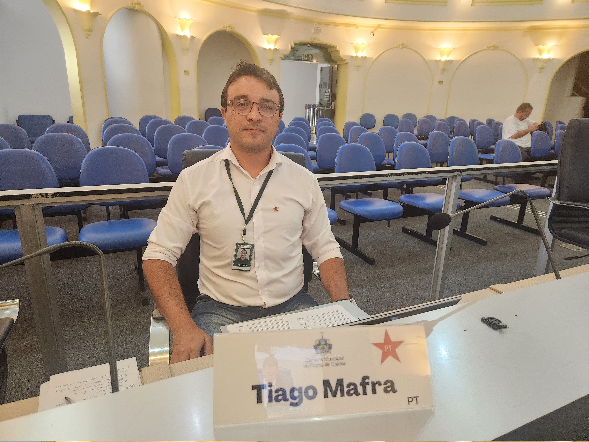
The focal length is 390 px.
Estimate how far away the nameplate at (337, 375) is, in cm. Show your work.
Edge pixels: (214, 379), (428, 361)
Physical size ≈ 31.1 cm
Apparent size = √((428 − 214)² + (379 − 361)²) = 215 px
Depth = focal length × physical size / apparent size = 390 × 31.1 / 215 = 56.4 cm
